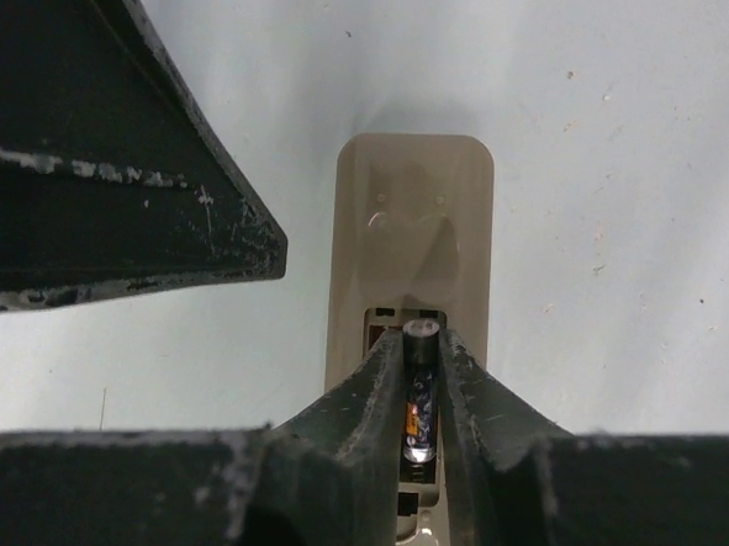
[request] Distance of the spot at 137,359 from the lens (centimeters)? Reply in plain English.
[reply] Looking through the camera, the spot at 137,359 is about 19.0 cm away.
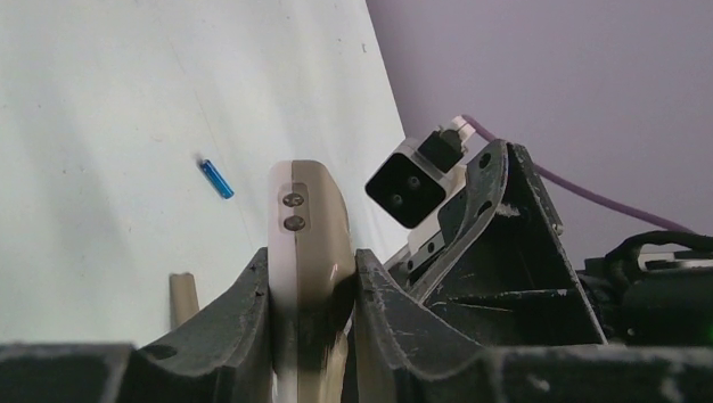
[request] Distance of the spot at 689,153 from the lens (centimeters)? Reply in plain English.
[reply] Looking through the camera, the spot at 689,153 is about 71.3 cm away.
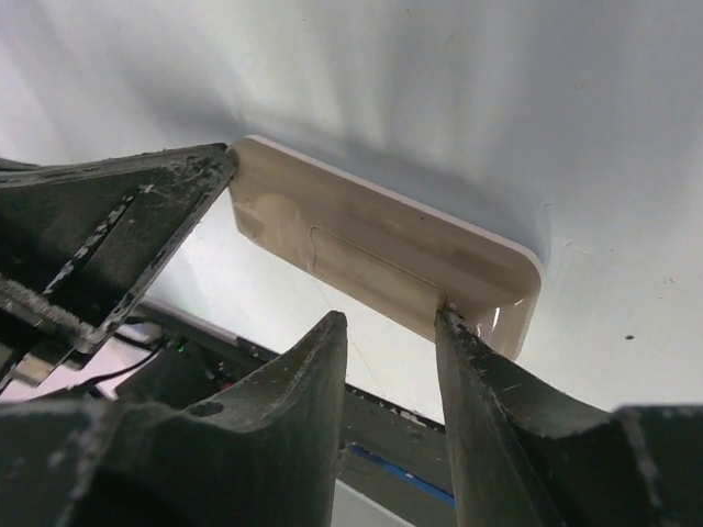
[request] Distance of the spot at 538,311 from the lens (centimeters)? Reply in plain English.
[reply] Looking through the camera, the spot at 538,311 is about 15.0 cm away.
